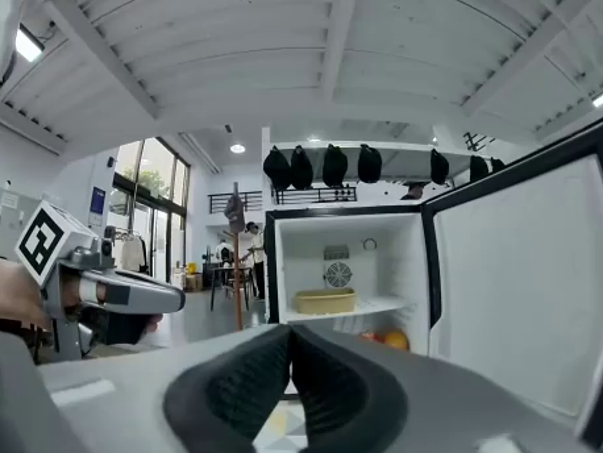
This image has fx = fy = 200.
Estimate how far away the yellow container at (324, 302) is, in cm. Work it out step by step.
Physical size ~ 15.5 cm
Edge pixels: (295, 301), (354, 301)
Size in the image = 354 - 295 = 59 px
Distance from the camera = focal length * physical size / size in the image = 200 * 15.5 / 59 = 52.5 cm
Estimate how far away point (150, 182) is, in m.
4.430
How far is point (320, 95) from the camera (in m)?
2.029
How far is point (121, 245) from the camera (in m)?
3.246
